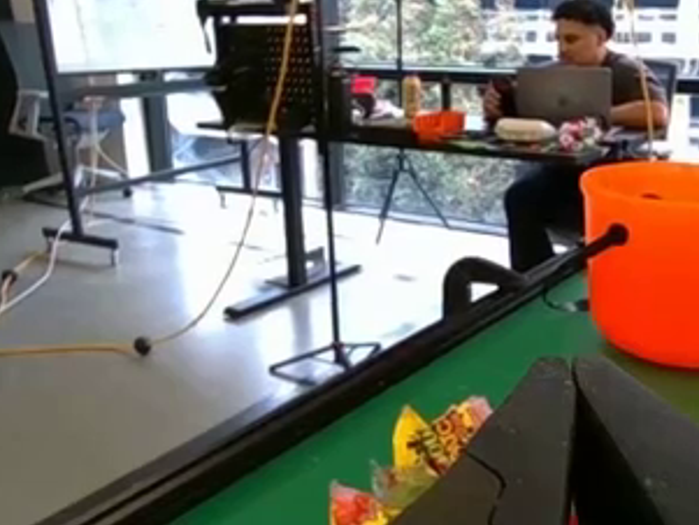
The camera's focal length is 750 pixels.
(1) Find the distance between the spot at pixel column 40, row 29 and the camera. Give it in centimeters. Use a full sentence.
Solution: The estimated depth of the spot at pixel column 40, row 29 from the camera is 348 centimeters.
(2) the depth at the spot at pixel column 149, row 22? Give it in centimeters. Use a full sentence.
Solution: The spot at pixel column 149, row 22 appears at a camera distance of 374 centimeters.
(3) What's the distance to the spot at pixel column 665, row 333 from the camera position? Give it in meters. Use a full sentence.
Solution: From the viewpoint of this photo, the spot at pixel column 665, row 333 is 0.52 meters away.
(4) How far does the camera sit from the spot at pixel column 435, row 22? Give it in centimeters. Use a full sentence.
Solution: In camera coordinates, the spot at pixel column 435, row 22 has a depth of 359 centimeters.
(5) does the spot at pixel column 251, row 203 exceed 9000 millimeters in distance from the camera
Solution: no
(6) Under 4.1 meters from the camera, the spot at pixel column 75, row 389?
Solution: yes
